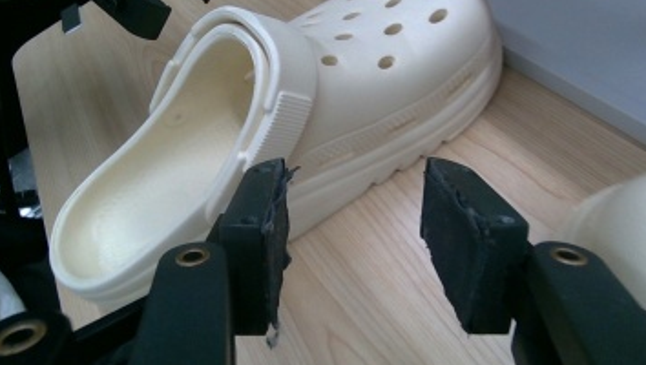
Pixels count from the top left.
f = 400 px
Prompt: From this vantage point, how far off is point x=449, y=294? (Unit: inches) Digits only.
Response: 4

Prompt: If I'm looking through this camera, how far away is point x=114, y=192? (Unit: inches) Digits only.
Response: 9

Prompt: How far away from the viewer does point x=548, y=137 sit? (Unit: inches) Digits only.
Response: 8

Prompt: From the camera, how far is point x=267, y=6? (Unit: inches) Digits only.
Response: 13

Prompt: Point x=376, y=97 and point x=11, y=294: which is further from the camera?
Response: point x=11, y=294

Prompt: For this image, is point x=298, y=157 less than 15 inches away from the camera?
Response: Yes.

